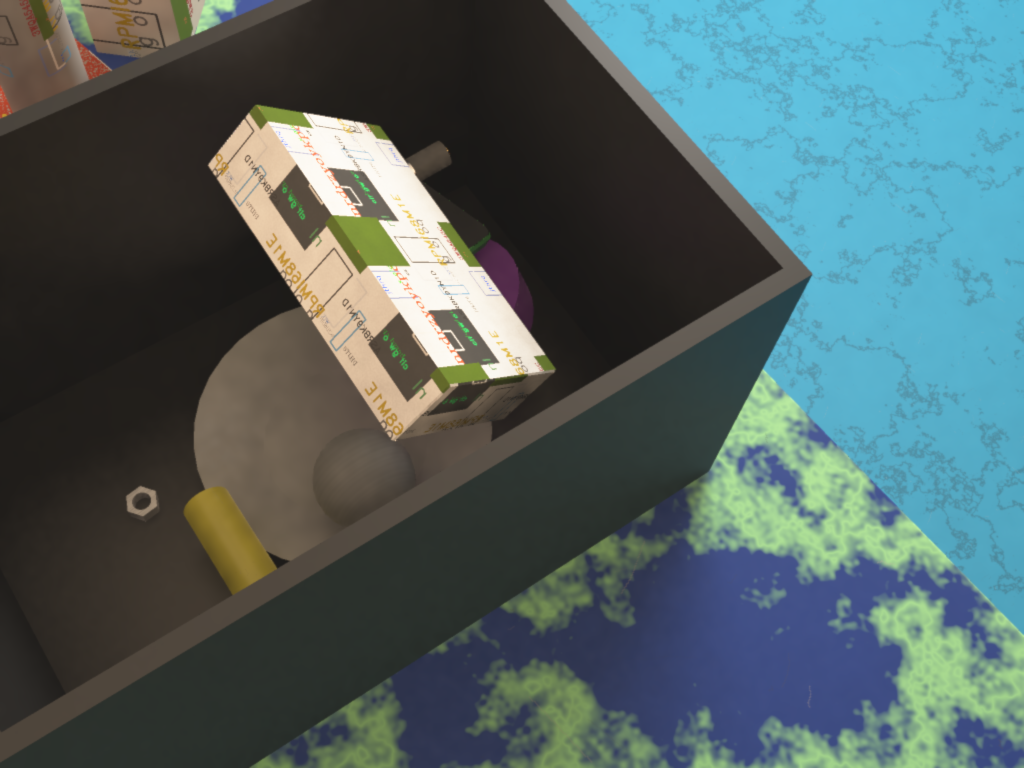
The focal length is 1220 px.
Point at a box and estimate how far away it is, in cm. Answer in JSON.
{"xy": [380, 272], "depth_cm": 53.0}
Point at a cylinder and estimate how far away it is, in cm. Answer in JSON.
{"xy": [228, 538], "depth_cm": 63.8}
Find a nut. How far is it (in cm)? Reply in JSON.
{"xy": [137, 497], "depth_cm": 69.5}
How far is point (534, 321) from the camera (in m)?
0.77
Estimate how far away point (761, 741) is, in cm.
66.2
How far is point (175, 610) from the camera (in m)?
0.67
